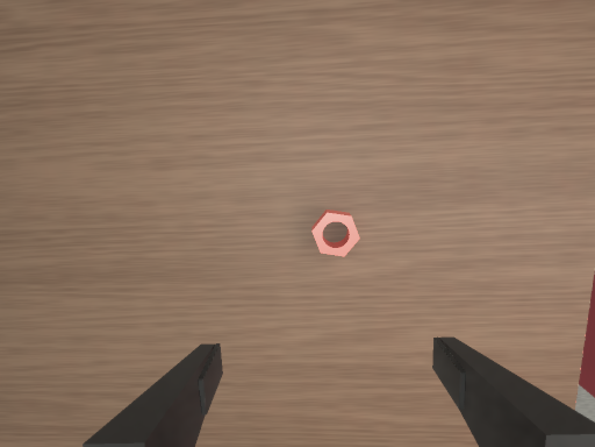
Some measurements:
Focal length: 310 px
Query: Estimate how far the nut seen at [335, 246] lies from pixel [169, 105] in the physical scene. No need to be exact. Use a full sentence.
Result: In the real scene, pixel [169, 105] and the nut seen at [335, 246] are separated by 17 cm, point to point.
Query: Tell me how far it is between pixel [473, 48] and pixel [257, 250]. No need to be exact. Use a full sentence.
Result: The estimated distance from pixel [257, 250] to pixel [473, 48] is 22 cm.
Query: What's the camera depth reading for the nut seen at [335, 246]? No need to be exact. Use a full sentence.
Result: The nut seen at [335, 246] has a depth from the camera of 25 cm.
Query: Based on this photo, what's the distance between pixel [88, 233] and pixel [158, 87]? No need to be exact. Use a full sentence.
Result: From pixel [88, 233] to pixel [158, 87] it is 14 cm.
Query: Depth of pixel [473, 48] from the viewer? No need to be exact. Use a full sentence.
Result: In camera coordinates, pixel [473, 48] has a depth of 22 cm.
